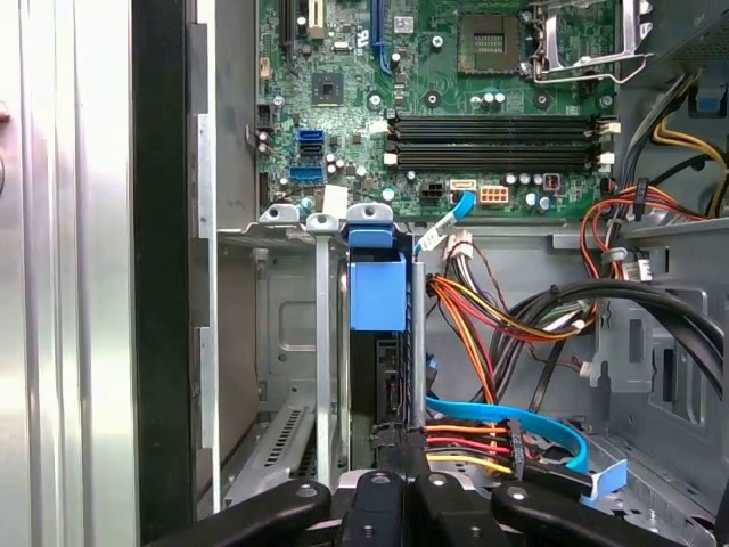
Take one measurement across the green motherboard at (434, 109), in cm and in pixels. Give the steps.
True span ≈ 24.7 cm
Edge pixels: (259, 109), (612, 109)
Apparent span = 612 − 259 = 353 px
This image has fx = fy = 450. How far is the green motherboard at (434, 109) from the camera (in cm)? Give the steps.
Distance = focal length × true span ÷ apparent span = 450 × 24.7 ÷ 353 = 31.5 cm
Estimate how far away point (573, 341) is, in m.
0.333
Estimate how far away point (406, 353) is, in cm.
18.3
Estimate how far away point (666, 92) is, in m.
0.316
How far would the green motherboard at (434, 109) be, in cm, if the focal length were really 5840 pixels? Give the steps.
Distance = focal length × true span ÷ apparent span = 5840 × 24.7 ÷ 353 = 408.6 cm
